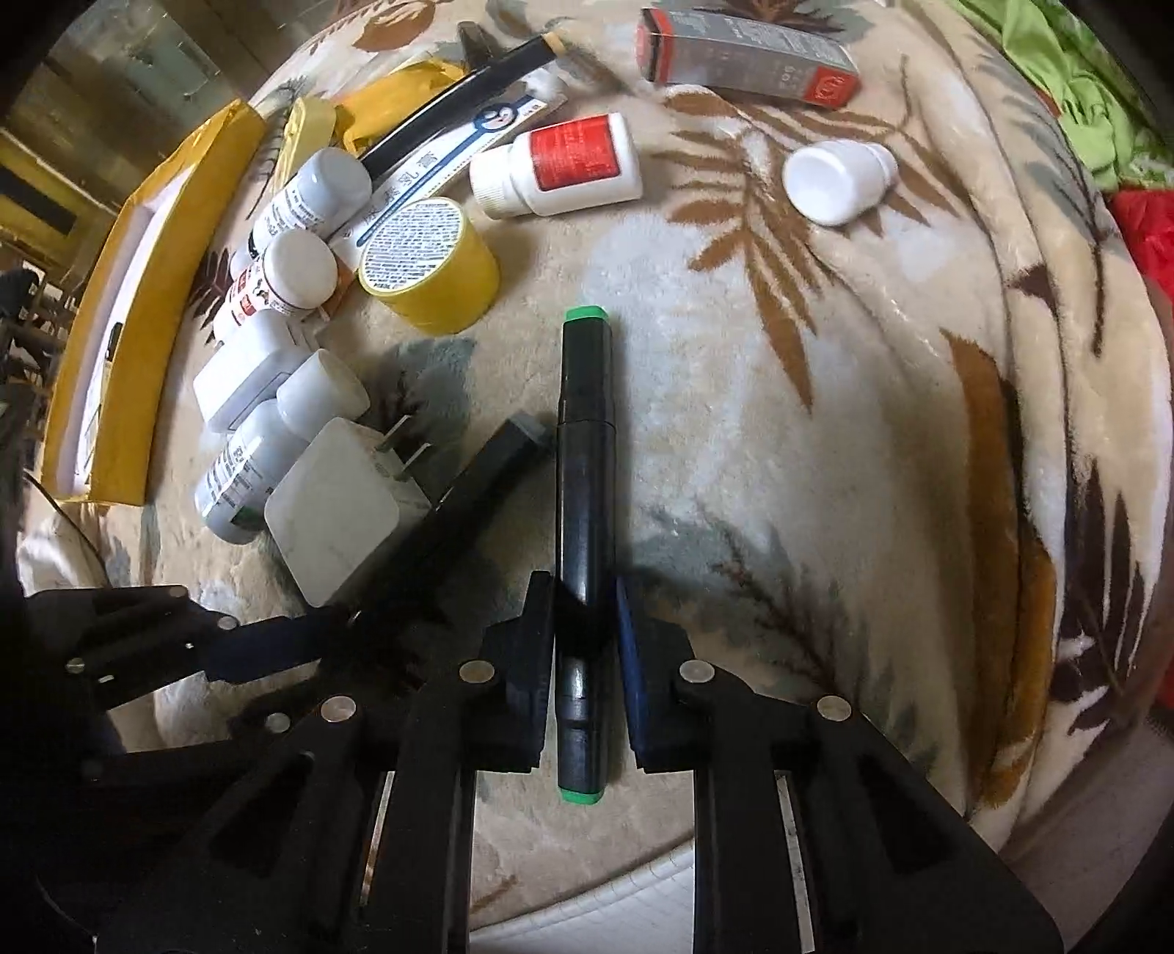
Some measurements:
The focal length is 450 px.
pixel of the blanket	[844, 441]
green-capped marker (x, y)	[583, 470]
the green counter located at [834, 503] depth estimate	Not visible.
